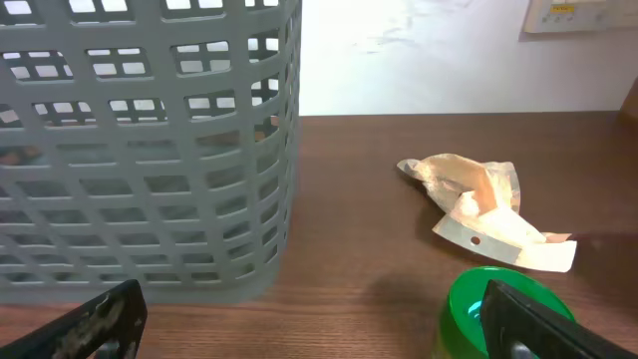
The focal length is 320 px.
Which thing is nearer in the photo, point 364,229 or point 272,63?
point 272,63

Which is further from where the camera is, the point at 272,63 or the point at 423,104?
the point at 423,104

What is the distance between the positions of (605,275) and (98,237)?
424 millimetres

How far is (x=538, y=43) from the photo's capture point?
526 millimetres

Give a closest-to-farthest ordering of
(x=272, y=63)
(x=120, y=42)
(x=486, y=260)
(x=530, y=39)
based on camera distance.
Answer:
(x=120, y=42) → (x=272, y=63) → (x=486, y=260) → (x=530, y=39)

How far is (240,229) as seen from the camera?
22.7 cm

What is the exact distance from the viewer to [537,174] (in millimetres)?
433

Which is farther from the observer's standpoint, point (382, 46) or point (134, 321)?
point (382, 46)

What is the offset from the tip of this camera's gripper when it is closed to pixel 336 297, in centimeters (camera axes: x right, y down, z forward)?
(1.8, 6.9, 18.6)

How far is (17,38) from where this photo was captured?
5.03 inches

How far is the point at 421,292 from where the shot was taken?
283 mm

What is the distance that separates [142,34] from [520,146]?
53.7cm

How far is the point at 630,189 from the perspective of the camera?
1.310 ft

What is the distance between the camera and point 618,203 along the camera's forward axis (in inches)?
14.87

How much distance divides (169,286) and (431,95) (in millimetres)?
520

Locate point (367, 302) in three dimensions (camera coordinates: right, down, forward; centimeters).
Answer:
(4.4, 10.6, 27.7)

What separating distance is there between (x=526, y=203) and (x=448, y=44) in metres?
0.30

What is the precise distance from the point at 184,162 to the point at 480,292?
0.483ft

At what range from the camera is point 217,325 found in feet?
0.86

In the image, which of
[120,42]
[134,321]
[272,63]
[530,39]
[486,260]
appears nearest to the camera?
[134,321]

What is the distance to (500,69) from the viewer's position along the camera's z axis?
1.816 feet

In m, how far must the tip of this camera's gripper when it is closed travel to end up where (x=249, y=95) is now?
0.11

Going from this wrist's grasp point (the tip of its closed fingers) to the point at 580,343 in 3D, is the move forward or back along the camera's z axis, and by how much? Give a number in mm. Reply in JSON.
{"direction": "back", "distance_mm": 35}

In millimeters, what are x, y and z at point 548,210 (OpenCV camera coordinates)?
(269, 38, 370)

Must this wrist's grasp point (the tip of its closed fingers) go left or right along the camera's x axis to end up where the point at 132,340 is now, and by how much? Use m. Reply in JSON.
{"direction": "left", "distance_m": 0.047}

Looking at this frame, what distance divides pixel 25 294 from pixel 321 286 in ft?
0.82

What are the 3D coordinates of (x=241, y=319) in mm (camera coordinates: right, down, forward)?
(-61, 116, 266)
